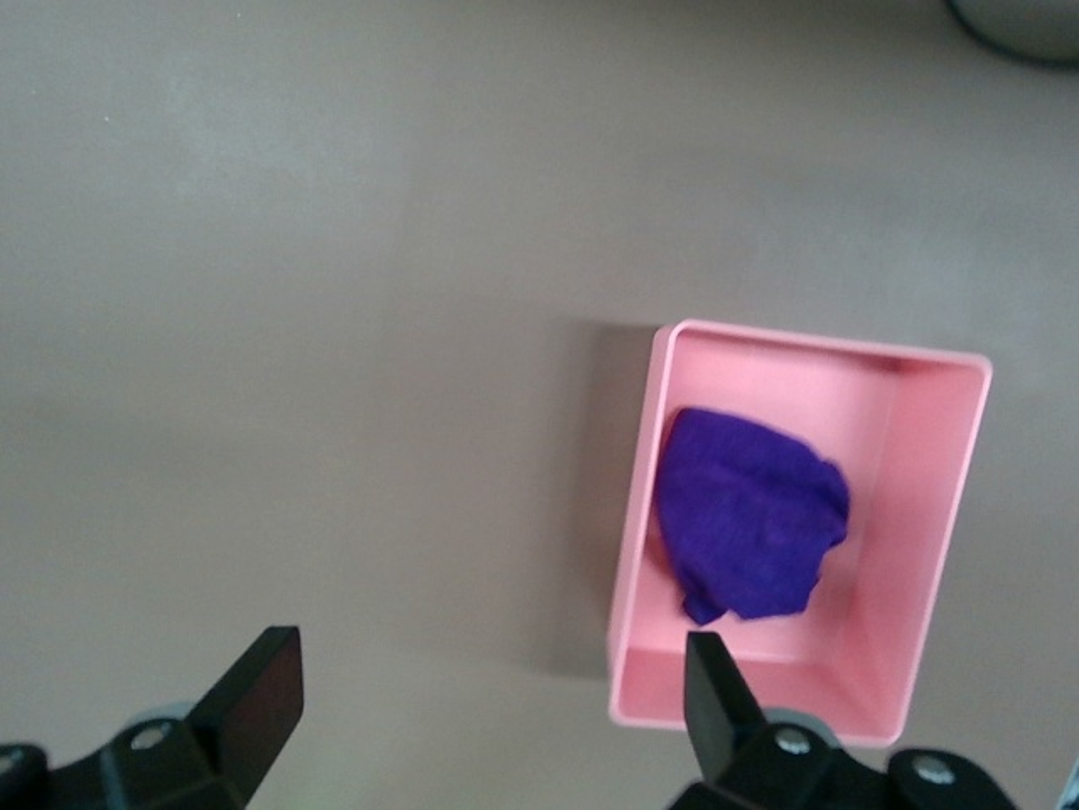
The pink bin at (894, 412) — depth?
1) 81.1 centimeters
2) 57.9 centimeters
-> 2
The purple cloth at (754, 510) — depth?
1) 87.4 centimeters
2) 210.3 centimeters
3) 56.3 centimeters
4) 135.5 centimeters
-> 3
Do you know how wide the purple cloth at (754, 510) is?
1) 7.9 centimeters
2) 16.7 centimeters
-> 2
